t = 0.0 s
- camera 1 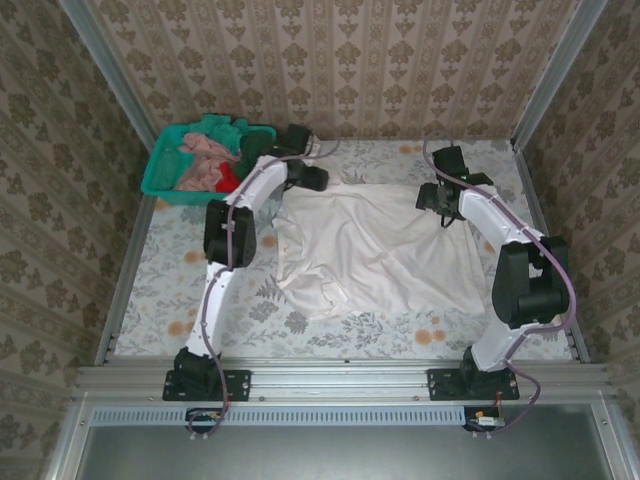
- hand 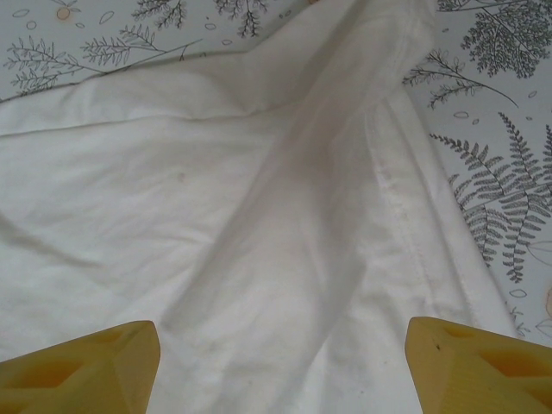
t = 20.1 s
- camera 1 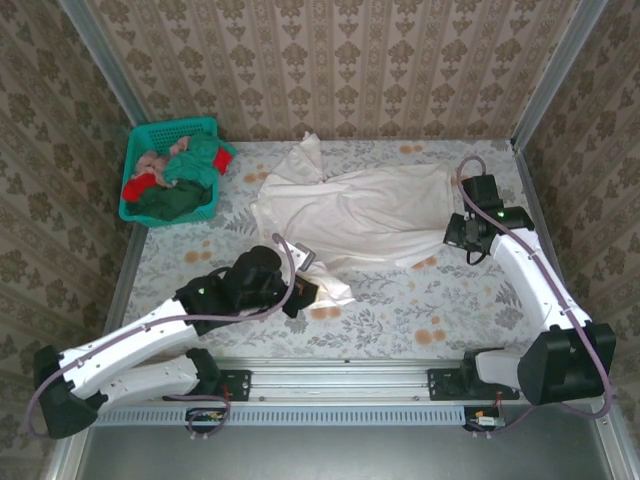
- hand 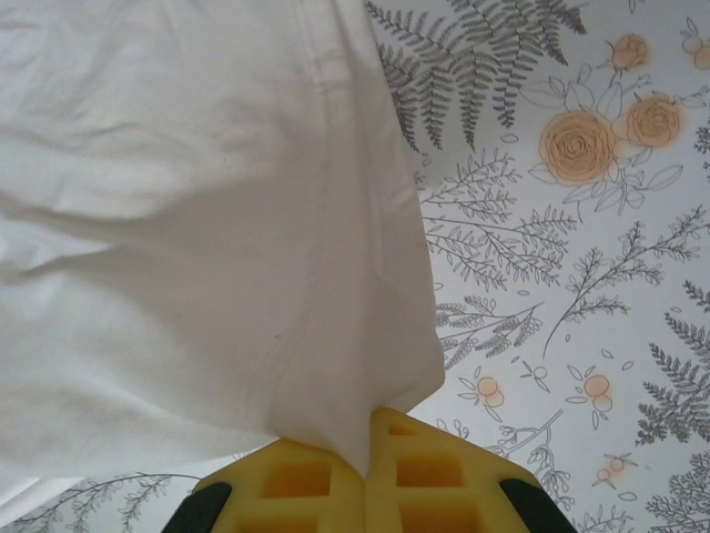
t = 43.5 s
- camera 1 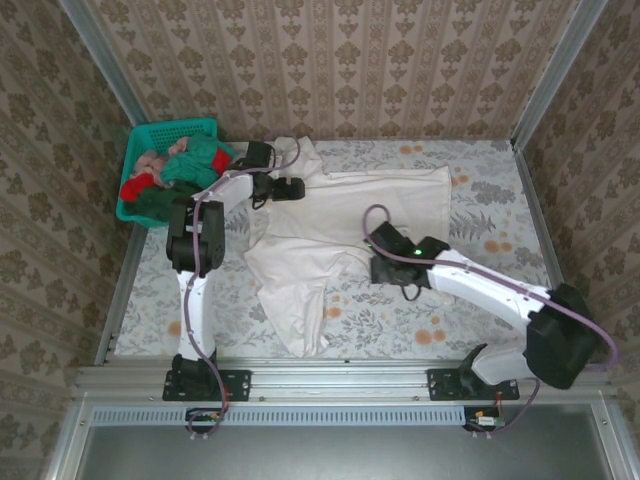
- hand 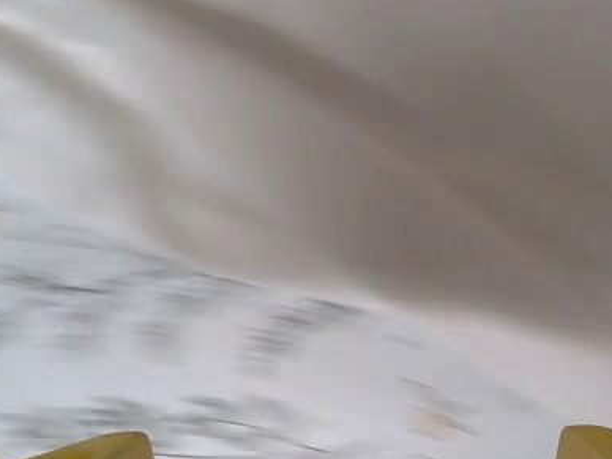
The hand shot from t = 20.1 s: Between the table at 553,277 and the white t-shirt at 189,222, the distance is one hundred ninety-three millimetres.
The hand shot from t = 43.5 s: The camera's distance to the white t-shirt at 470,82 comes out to one hundred seventy-six millimetres.
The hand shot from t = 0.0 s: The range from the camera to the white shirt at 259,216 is two hundred three millimetres.
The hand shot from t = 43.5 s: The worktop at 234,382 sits one hundred eighty-three millimetres from the camera.
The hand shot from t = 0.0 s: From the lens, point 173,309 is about two hundred two millimetres away.
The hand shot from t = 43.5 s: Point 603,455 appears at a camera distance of seventy-seven millimetres.
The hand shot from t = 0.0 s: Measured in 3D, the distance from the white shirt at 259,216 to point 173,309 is seventy-six millimetres.
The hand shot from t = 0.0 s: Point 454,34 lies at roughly two hundred four millimetres from the camera.
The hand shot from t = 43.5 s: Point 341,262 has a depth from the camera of one hundred eighty millimetres.
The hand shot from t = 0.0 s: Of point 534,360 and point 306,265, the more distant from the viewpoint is point 306,265.
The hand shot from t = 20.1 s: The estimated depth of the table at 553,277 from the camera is two hundred thirty-three millimetres.
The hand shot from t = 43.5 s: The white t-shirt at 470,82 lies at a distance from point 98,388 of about one hundred forty-two millimetres.
